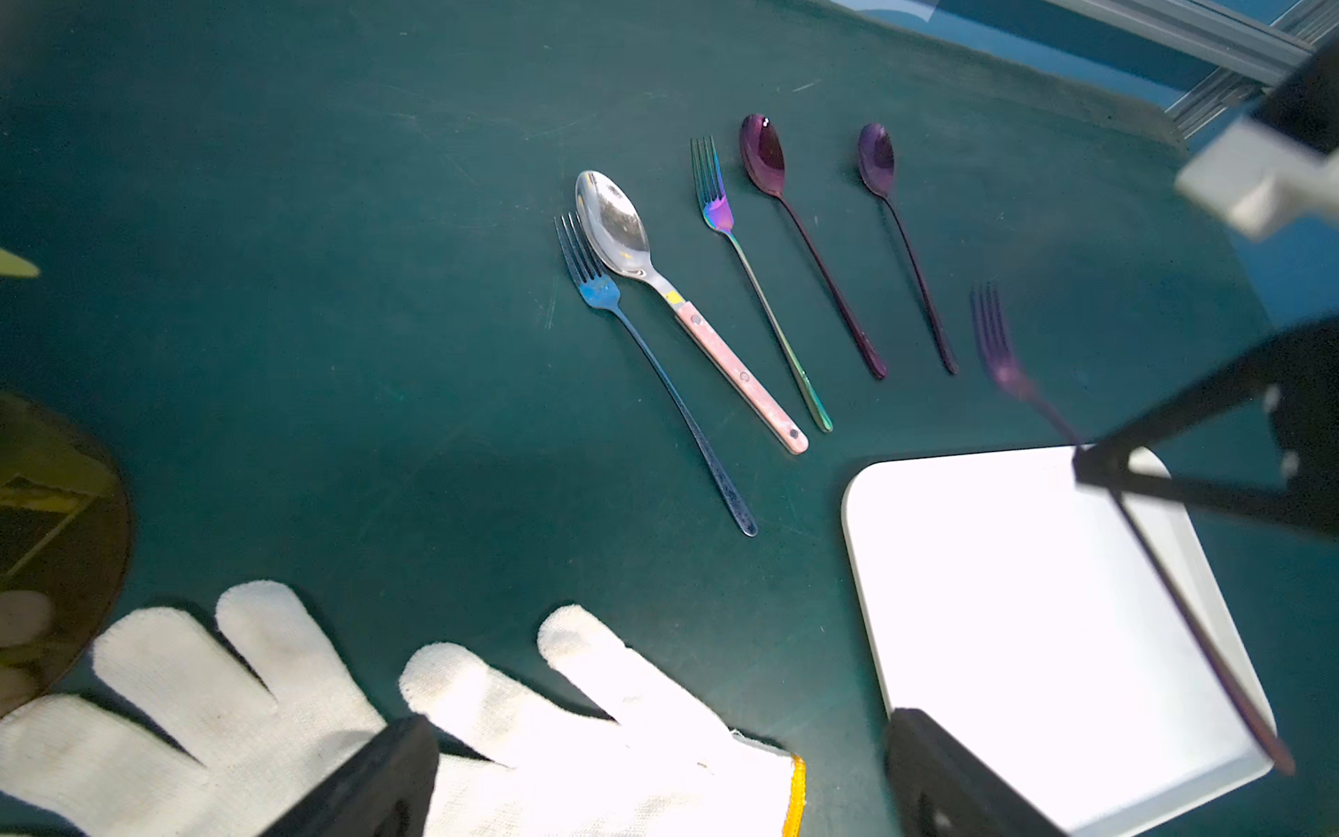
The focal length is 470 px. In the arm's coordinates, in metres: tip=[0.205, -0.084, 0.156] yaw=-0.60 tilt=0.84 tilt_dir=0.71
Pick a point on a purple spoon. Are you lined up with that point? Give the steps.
Purple spoon: pixel (760, 146)
Where the gripper would land if lowered straight down: (580, 657)
Gap right in the picture ≈ 0.114 m
Gap up in the picture ≈ 0.326 m
Picture right, in the arm's axes = (cos(yaw), sin(yaw)) = (cos(-0.60), sin(-0.60)) = (0.825, -0.565)
Picture up, in the arm's axes = (-sin(yaw), cos(yaw)) = (0.565, 0.825)
Move = gap right * picture right + gap up * picture up = 0.114 * (0.825, -0.565) + 0.326 * (0.565, 0.825) = (0.278, 0.205) m
Target = tip + move = (0.205, -0.084) + (0.278, 0.205) = (0.483, 0.121) m
Distance to move = sqrt(0.278^2 + 0.205^2) = 0.345 m
Lined up (within 0.02 m)? 0.345 >= 0.02, so no
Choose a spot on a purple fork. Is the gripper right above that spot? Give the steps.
Purple fork: pixel (987, 315)
Where the gripper would land if lowered straight down: (580, 657)
Gap right in the picture ≈ 0.316 m
Gap up in the picture ≈ 0.233 m
Picture right, in the arm's axes = (cos(yaw), sin(yaw)) = (cos(-0.60), sin(-0.60)) = (0.825, -0.565)
Picture up, in the arm's axes = (-sin(yaw), cos(yaw)) = (0.565, 0.825)
Move = gap right * picture right + gap up * picture up = 0.316 * (0.825, -0.565) + 0.233 * (0.565, 0.825) = (0.392, 0.014) m
Target = tip + move = (0.205, -0.084) + (0.392, 0.014) = (0.597, -0.070) m
Distance to move = sqrt(0.392^2 + 0.014^2) = 0.392 m
Lined up (within 0.02 m)? 0.392 >= 0.02, so no
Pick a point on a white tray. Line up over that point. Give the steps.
White tray: pixel (1029, 635)
Where the gripper would land if lowered straight down: (580, 657)
Gap right in the picture ≈ 0.287 m
Gap up in the picture ≈ 0.006 m
Picture right, in the arm's axes = (cos(yaw), sin(yaw)) = (cos(-0.60), sin(-0.60)) = (0.825, -0.565)
Picture up, in the arm's axes = (-sin(yaw), cos(yaw)) = (0.565, 0.825)
Move = gap right * picture right + gap up * picture up = 0.287 * (0.825, -0.565) + 0.006 * (0.565, 0.825) = (0.240, -0.157) m
Target = tip + move = (0.205, -0.084) + (0.240, -0.157) = (0.445, -0.241) m
Distance to move = sqrt(0.240^2 + (-0.157)^2) = 0.287 m
Lined up before the move (within 0.02 m)? 0.287 >= 0.02, so no
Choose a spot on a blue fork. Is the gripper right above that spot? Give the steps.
Blue fork: pixel (597, 289)
Where the gripper would land if lowered straight down: (580, 657)
Gap right in the picture ≈ -0.001 m
Gap up in the picture ≈ 0.194 m
Picture right, in the arm's axes = (cos(yaw), sin(yaw)) = (cos(-0.60), sin(-0.60)) = (0.825, -0.565)
Picture up, in the arm's axes = (-sin(yaw), cos(yaw)) = (0.565, 0.825)
Move = gap right * picture right + gap up * picture up = -0.001 * (0.825, -0.565) + 0.194 * (0.565, 0.825) = (0.109, 0.161) m
Target = tip + move = (0.205, -0.084) + (0.109, 0.161) = (0.314, 0.077) m
Distance to move = sqrt(0.109^2 + 0.161^2) = 0.194 m
Lined up (within 0.02 m)? 0.194 >= 0.02, so no
